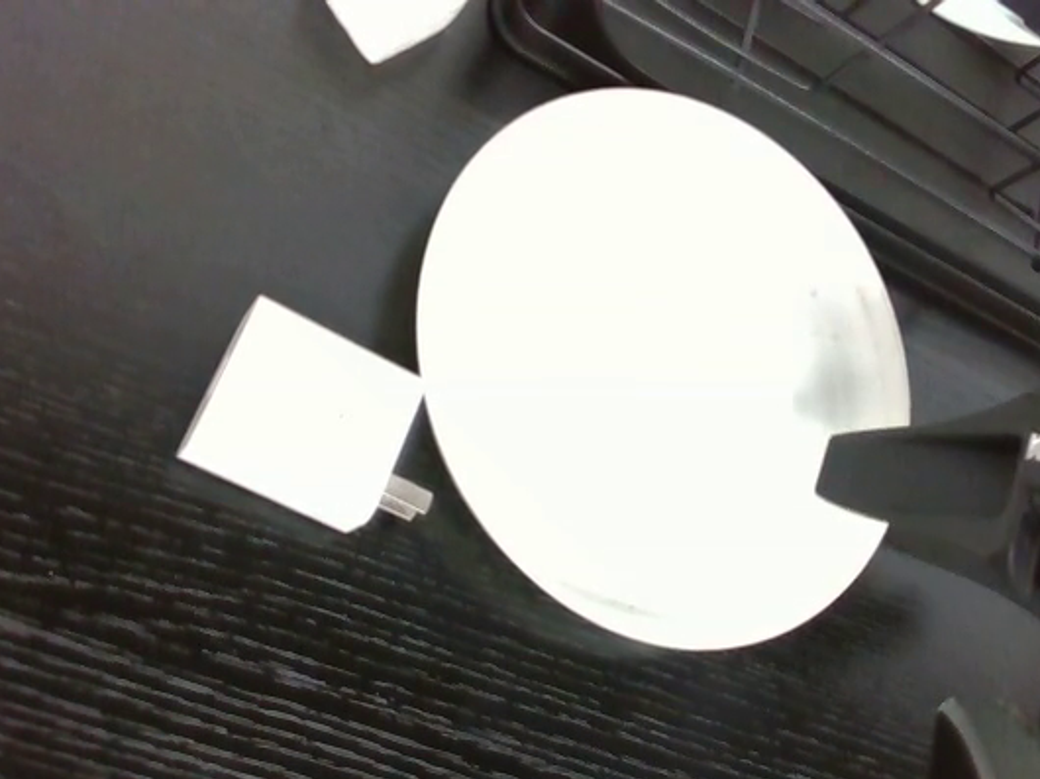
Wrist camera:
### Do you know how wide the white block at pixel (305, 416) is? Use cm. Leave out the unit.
5.4

